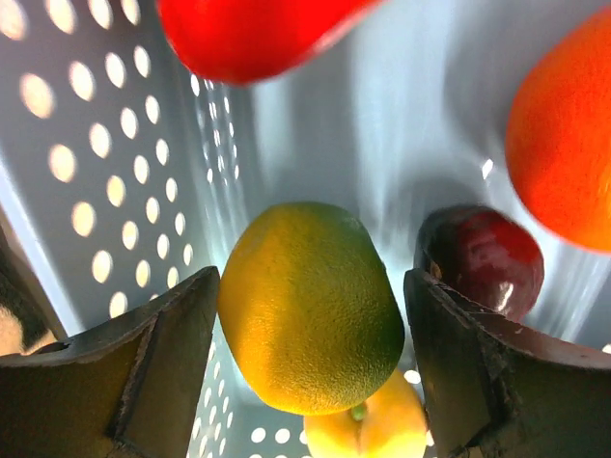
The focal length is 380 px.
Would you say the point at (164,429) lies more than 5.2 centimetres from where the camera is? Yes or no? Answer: yes
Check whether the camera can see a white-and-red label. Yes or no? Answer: no
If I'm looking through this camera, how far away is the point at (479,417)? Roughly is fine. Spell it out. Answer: eight centimetres
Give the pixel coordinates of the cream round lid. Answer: not in this picture
